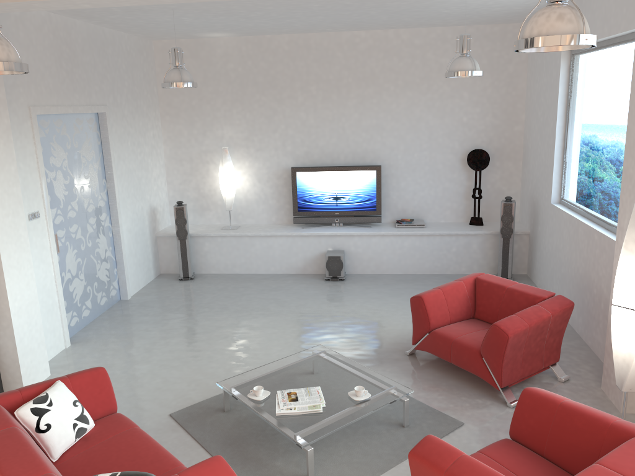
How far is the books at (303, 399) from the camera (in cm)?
415.6
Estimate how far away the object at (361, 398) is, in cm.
420.4
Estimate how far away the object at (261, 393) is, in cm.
425.5
